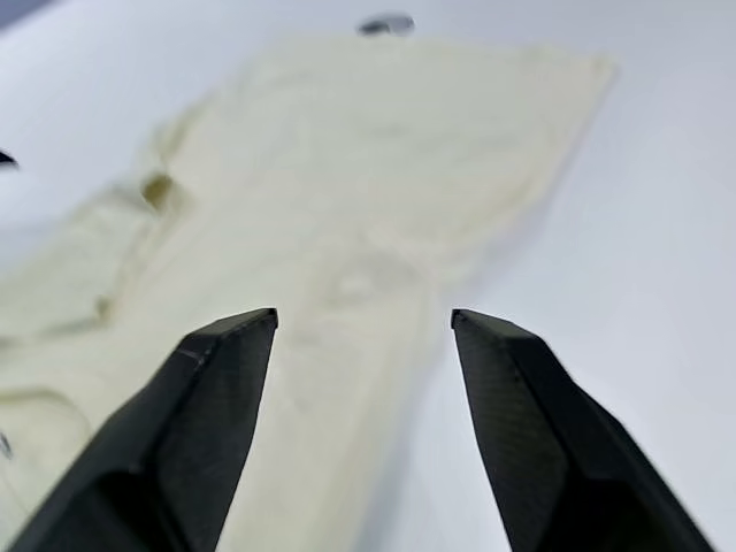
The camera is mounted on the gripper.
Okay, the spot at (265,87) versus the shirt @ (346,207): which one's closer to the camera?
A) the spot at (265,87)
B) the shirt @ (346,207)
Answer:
B) the shirt @ (346,207)
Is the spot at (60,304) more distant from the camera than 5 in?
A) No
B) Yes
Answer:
B) Yes
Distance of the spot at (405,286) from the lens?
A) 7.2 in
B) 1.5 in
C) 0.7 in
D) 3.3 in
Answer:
A) 7.2 in
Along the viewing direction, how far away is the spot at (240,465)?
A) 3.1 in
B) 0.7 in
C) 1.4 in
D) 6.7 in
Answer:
A) 3.1 in
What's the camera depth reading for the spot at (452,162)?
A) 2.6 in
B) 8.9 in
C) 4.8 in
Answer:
B) 8.9 in
